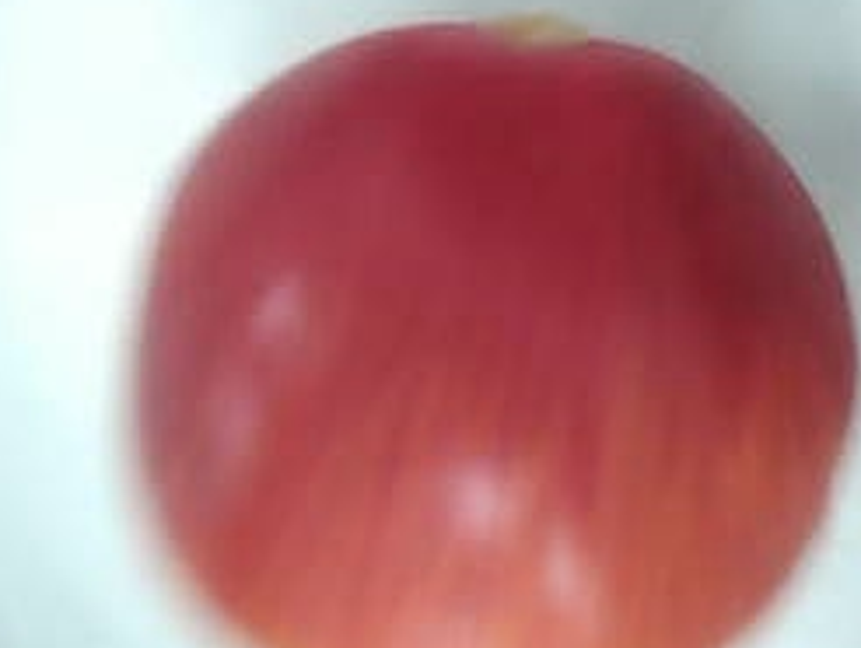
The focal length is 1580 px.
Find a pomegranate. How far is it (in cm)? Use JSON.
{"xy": [498, 362], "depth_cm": 13.8}
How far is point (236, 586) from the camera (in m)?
0.152
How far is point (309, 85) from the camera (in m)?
0.152
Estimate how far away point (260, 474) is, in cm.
14.6
